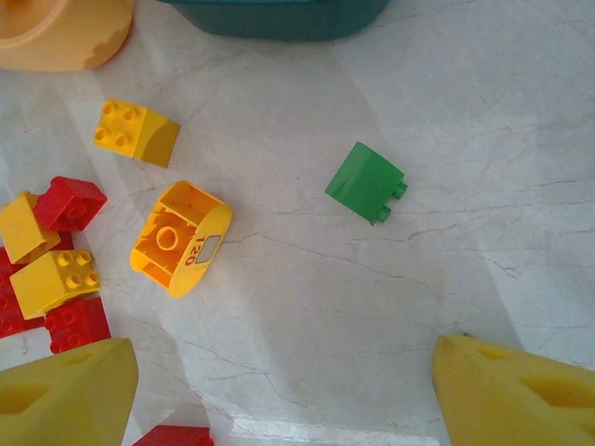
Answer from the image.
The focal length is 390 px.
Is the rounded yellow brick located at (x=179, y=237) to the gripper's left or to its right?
Hmm, left.
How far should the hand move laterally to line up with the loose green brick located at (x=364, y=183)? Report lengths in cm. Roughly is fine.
For the loose green brick located at (x=364, y=183): 4 cm right.
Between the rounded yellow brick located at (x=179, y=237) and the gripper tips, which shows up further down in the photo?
In the photo, the gripper tips appear further down.
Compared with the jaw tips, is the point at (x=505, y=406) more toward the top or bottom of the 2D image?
The point at (x=505, y=406) is nearer the bottom of the 2D image than the jaw tips.
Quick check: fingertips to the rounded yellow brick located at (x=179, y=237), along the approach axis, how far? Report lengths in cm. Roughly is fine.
About 12 cm, forward only.
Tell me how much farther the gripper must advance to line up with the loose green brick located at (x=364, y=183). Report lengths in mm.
About 120 mm.
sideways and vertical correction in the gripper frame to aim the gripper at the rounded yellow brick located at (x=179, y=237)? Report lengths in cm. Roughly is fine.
Aligning the claw with the rounded yellow brick located at (x=179, y=237) in the gripper's frame takes 6 cm left and 3 cm down.
